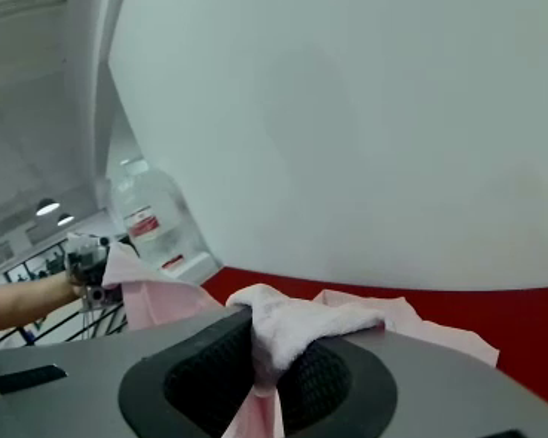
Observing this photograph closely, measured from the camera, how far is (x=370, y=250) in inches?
17.55

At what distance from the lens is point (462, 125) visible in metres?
0.239

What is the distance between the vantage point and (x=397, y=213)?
1.213ft

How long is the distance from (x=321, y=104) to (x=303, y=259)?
0.391 metres

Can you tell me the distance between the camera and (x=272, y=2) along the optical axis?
0.969 feet

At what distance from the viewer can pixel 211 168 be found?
678 mm

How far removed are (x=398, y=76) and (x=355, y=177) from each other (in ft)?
0.597

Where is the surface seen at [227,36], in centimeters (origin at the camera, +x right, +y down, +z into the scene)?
(-9.7, -39.3, 38.7)

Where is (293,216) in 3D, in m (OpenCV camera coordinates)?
(0.047, -0.007, 0.545)

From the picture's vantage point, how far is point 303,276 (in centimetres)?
64.2

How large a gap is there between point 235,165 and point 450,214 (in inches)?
19.67

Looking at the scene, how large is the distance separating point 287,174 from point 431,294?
384 millimetres

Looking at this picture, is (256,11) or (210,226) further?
(210,226)

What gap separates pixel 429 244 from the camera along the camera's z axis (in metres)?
0.355

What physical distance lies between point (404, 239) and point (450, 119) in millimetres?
221

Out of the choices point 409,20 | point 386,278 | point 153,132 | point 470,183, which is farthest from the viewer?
point 153,132

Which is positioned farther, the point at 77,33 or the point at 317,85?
the point at 77,33

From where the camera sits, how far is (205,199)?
0.801 meters

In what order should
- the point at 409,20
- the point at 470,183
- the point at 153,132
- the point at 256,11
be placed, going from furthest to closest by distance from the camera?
1. the point at 153,132
2. the point at 256,11
3. the point at 470,183
4. the point at 409,20

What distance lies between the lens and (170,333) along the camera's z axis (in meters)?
0.079

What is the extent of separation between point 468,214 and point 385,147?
169mm

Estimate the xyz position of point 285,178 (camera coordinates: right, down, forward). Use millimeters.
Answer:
(27, -90, 499)

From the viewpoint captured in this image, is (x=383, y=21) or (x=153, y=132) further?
(x=153, y=132)
